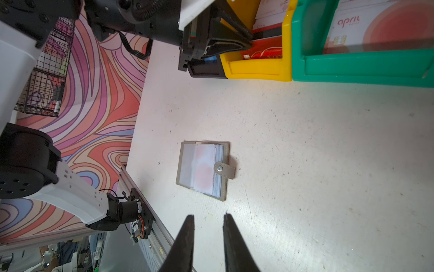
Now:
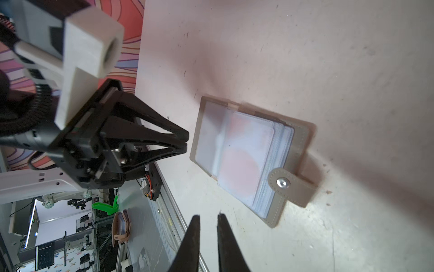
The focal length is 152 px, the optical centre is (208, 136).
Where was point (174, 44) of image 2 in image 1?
[163, 116]
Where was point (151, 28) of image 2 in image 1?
[146, 108]
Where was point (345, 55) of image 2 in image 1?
[233, 114]
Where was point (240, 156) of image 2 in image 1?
[203, 166]
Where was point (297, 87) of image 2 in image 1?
[222, 128]
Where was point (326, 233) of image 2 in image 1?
[243, 189]
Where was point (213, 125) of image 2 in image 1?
[189, 156]
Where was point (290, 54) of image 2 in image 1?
[218, 116]
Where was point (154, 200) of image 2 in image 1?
[146, 237]
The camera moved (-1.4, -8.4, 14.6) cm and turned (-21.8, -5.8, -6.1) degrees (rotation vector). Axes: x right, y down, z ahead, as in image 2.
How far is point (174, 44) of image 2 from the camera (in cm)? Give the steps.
Same point in image 1: (163, 116)
Lens distortion: small, but non-square pixels can throw off triangulation
Estimated depth ~ 31.8 cm
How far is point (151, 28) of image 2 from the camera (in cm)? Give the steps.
Same point in image 1: (146, 108)
Lens distortion: small, but non-square pixels can throw off triangulation
Estimated depth ~ 42.1 cm
